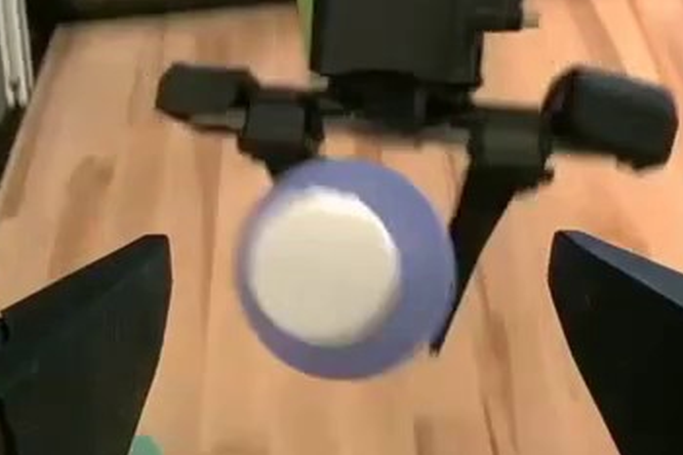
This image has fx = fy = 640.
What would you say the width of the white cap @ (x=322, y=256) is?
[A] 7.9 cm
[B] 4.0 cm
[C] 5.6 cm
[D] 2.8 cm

[D]

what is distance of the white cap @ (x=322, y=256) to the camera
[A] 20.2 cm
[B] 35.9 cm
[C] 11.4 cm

[C]

